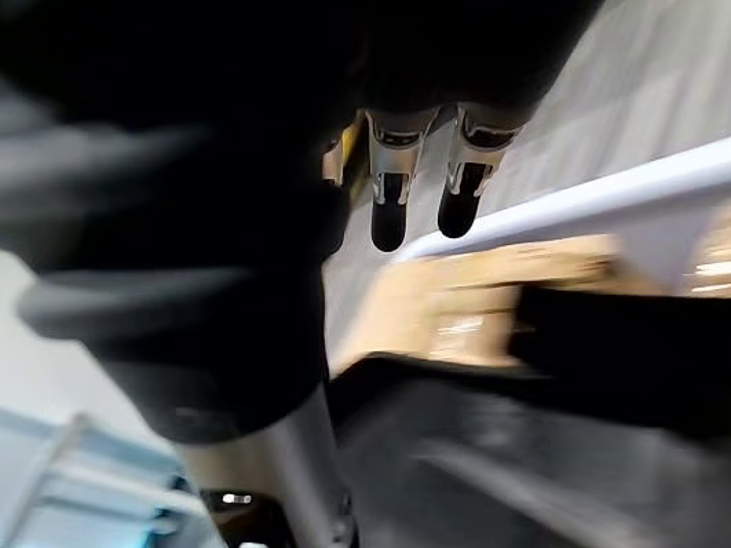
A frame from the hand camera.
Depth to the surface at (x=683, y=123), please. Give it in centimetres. Approximately 67.4 cm.
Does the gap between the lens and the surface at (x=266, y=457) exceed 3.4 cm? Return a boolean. True
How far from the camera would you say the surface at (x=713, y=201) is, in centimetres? Approximately 12.4 cm.
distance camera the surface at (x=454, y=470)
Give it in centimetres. Approximately 11.8 cm.
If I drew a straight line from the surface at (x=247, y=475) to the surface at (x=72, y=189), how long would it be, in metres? Approximately 0.055 m.
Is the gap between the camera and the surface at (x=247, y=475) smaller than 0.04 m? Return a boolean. False
